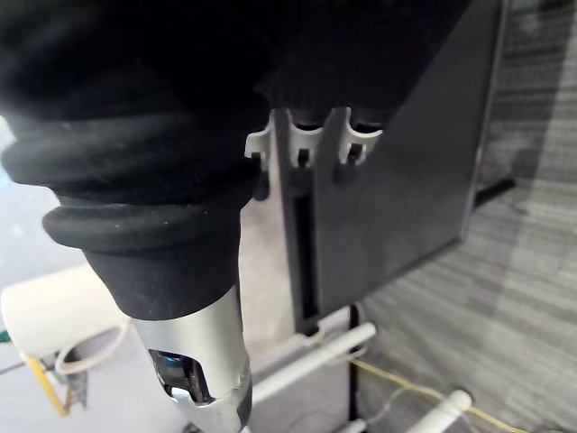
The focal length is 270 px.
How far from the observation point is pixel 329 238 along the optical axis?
1.122 ft

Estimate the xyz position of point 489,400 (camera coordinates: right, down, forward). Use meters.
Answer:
(0.623, 0.531, 0.807)

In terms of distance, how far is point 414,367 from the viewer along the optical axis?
3.380 ft

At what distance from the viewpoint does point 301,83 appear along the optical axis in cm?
6.6

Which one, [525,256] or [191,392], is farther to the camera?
[525,256]

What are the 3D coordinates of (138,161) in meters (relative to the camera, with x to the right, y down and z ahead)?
(-0.026, -0.012, 0.050)

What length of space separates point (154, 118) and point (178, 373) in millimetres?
73

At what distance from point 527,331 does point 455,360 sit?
0.274 metres

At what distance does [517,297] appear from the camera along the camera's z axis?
0.659 m

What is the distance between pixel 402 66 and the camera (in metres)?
0.067

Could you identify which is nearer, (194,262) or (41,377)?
(194,262)

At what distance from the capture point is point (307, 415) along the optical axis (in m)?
1.234

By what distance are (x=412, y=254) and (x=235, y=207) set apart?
0.452 metres

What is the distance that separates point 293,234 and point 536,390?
0.844m

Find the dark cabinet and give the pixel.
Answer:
(406, 162)

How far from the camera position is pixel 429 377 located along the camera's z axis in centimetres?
97.9

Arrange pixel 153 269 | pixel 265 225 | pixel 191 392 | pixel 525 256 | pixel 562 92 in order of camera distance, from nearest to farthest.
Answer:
pixel 153 269, pixel 191 392, pixel 265 225, pixel 562 92, pixel 525 256

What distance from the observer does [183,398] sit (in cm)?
8.7
